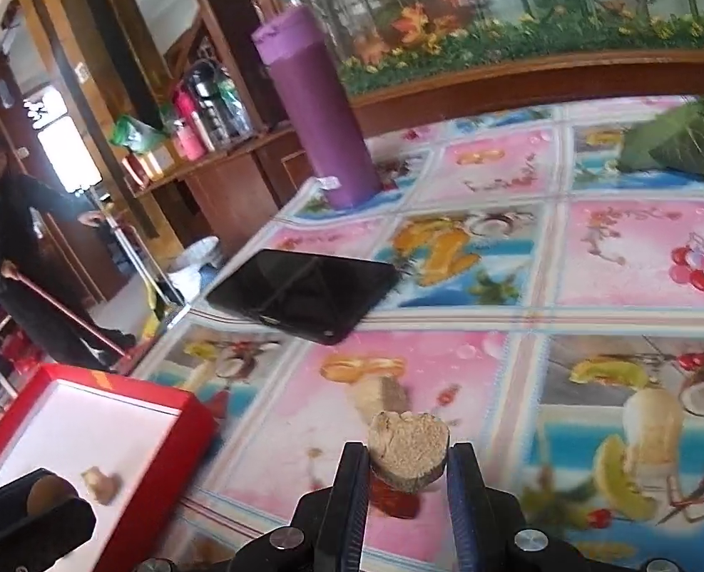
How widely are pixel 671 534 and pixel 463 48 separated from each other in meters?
1.289

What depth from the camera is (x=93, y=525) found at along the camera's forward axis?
12.2 centimetres

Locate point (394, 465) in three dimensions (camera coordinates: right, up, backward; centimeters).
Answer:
(1.1, -4.9, -11.4)

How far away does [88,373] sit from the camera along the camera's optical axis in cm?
30.6

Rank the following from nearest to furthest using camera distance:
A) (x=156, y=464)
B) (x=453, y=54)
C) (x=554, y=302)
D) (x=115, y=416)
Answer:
(x=156, y=464), (x=554, y=302), (x=115, y=416), (x=453, y=54)

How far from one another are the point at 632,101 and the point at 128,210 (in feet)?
7.459

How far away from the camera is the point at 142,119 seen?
1.854 metres

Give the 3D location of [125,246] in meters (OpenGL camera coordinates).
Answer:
(-1.235, 0.246, -2.168)

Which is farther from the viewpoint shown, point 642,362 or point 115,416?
point 115,416

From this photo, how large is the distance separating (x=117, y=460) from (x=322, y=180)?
33.0 centimetres

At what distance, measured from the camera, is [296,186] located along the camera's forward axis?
4.937 feet

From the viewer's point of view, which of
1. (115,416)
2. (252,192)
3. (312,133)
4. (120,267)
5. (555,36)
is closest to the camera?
(115,416)

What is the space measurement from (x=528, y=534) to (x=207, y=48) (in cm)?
208.8

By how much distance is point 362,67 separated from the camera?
1294 millimetres

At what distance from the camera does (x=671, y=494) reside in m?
0.115

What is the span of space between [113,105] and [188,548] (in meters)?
2.128

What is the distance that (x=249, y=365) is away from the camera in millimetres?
293

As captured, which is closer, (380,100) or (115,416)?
(115,416)

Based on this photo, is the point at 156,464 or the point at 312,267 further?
the point at 312,267

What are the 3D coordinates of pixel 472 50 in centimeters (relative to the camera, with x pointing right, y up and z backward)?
(32.0, 68.8, -110.0)

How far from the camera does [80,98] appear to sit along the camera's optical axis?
5.757ft

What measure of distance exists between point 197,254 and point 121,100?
87.4 centimetres

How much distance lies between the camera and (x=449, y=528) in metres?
0.147
